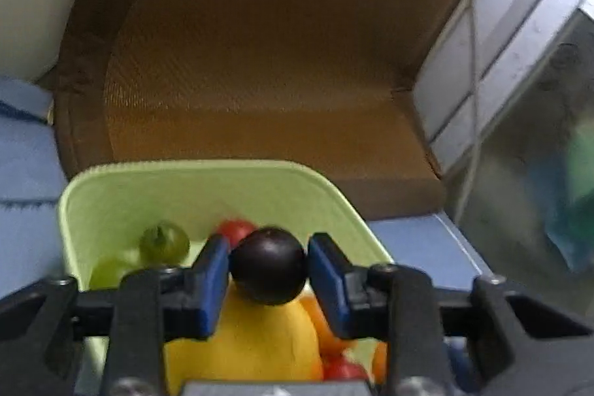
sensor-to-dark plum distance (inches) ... 5
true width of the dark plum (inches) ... 1
